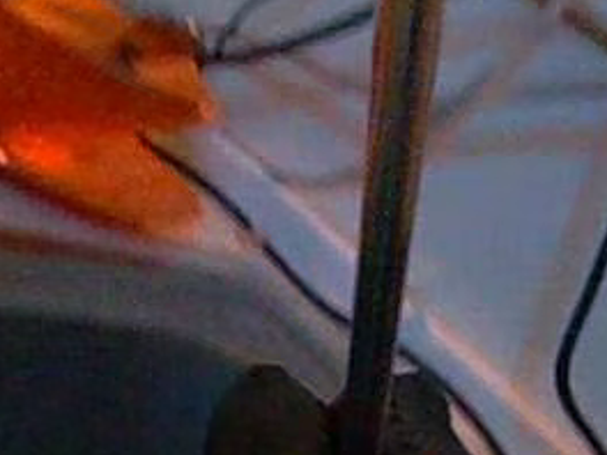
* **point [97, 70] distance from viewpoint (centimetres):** 32.9
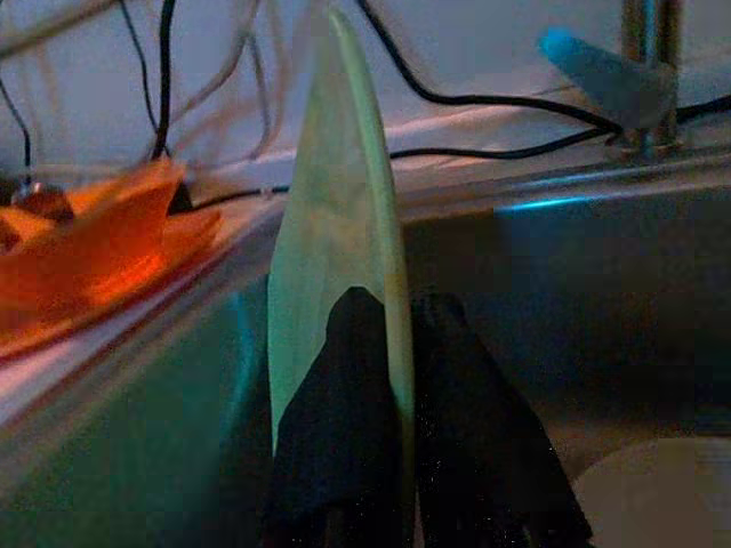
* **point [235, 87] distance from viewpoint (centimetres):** 40.0
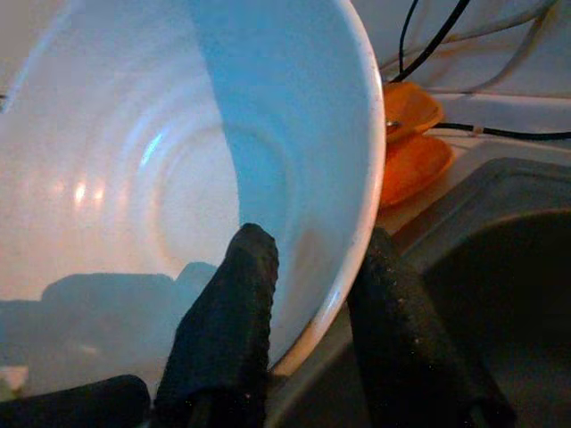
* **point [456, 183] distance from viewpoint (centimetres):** 30.1
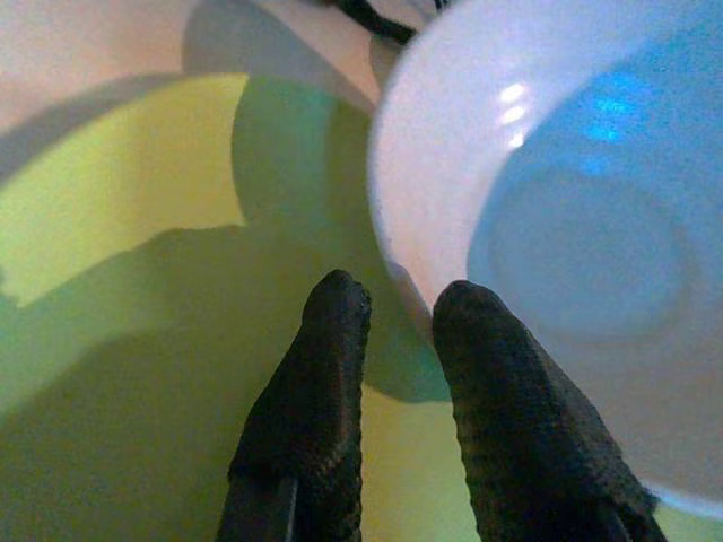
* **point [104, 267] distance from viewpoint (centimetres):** 10.1
